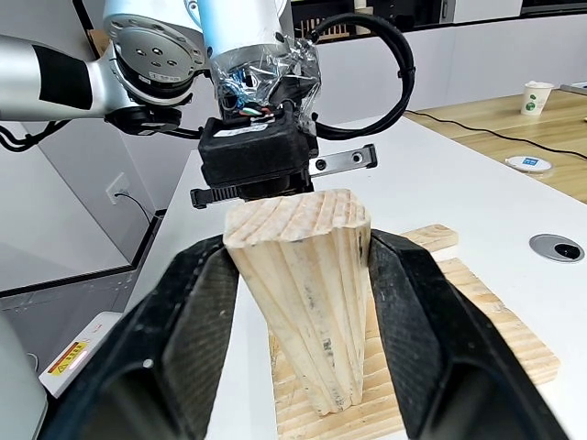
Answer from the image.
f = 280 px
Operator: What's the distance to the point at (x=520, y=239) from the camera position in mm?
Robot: 387 mm
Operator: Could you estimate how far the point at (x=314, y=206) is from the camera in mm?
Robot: 100 mm
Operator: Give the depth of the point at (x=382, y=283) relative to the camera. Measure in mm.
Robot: 85 mm
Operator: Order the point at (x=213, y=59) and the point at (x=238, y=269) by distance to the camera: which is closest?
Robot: the point at (x=238, y=269)
